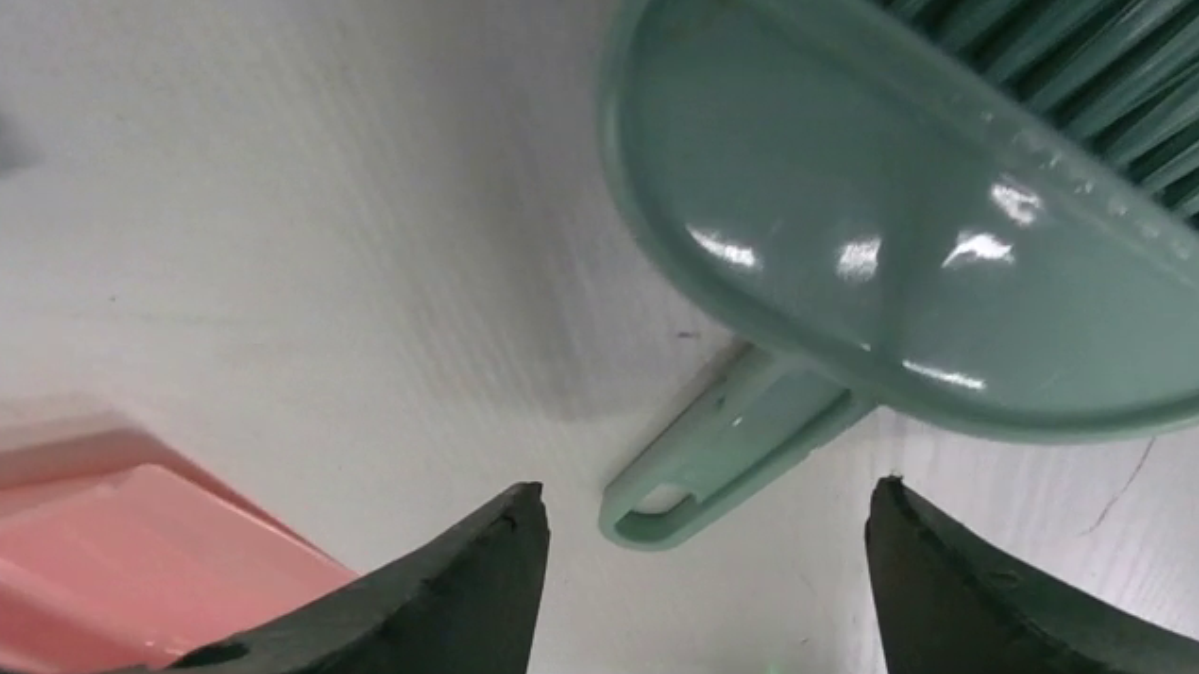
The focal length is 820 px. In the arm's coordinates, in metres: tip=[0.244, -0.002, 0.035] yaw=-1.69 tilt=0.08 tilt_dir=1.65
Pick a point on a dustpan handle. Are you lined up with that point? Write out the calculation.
Dustpan handle: at (775, 408)
Spot straight below the gripper: (713, 418)
Error right in the image ≈ 0.012 m
Error up in the image ≈ 0.003 m
Image right, in the arm's axes = (cos(yaw), sin(yaw)) = (cos(-1.69), sin(-1.69)) = (-0.119, -0.993)
Image up, in the arm's axes = (-sin(yaw), cos(yaw)) = (0.993, -0.119)
Move = error right · image right + error up · image up = 0.012 · (-0.119, -0.993) + 0.003 · (0.993, -0.119) = (0.002, -0.012) m
Goal = tip + move = (0.244, -0.002) + (0.002, -0.012) = (0.246, -0.014) m
Length of the move = √(0.002² + (-0.012)²) = 0.012 m
Lined up (within 0.02 m)? 0.012 < 0.02, so yes
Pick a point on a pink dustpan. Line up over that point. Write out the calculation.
Pink dustpan: at (85, 576)
Spot straight below the gripper: (713, 418)
Error right in the image ≈ -0.201 m
Error up in the image ≈ -0.106 m
Image right, in the arm's axes = (cos(yaw), sin(yaw)) = (cos(-1.69), sin(-1.69)) = (-0.119, -0.993)
Image up, in the arm's axes = (-sin(yaw), cos(yaw)) = (0.993, -0.119)
Move = error right · image right + error up · image up = -0.201 · (-0.119, -0.993) + (-0.106) · (0.993, -0.119) = (-0.081, 0.212) m
Goal = tip + move = (0.244, -0.002) + (-0.081, 0.212) = (0.163, 0.210) m
Length of the move = √((-0.081)² + 0.212²) = 0.227 m
Lined up before moving (within 0.02 m)? 0.227 ≥ 0.02, so no
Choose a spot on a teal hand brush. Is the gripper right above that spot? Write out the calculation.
Teal hand brush: at (1054, 176)
Spot straight below the gripper: (713, 418)
Error right in the image ≈ 0.046 m
Error up in the image ≈ 0.062 m
Image right, in the arm's axes = (cos(yaw), sin(yaw)) = (cos(-1.69), sin(-1.69)) = (-0.119, -0.993)
Image up, in the arm's axes = (-sin(yaw), cos(yaw)) = (0.993, -0.119)
Move = error right · image right + error up · image up = 0.046 · (-0.119, -0.993) + 0.062 · (0.993, -0.119) = (0.056, -0.053) m
Goal = tip + move = (0.244, -0.002) + (0.056, -0.053) = (0.300, -0.055) m
Length of the move = √(0.056² + (-0.053)²) = 0.077 m
Lined up (within 0.02 m)? 0.077 ≥ 0.02, so no
